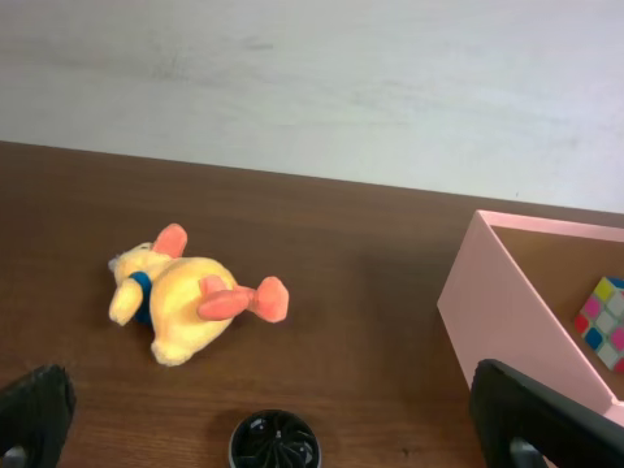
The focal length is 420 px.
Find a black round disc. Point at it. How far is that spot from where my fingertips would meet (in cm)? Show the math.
Where the fingertips would meet: pixel (266, 384), depth: about 9.5 cm
Black round disc: pixel (274, 442), depth: about 23.9 cm
Forward = object depth - fingertip depth = 23.9 - 9.5 = 14.4 cm
Right of the fingertips: about 0.3 cm
Down from the fingertips: about 8.5 cm
Straight-line distance = sqrt(forward^2 + right^2 + down^2) = sqrt(14.4^2 + 0.3^2 + 8.5^2) = 16.7 cm
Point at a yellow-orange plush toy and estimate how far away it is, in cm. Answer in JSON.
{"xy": [182, 294], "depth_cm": 29.5}
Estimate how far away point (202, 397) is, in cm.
28.6
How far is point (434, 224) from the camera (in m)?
0.537
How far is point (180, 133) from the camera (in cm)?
59.9
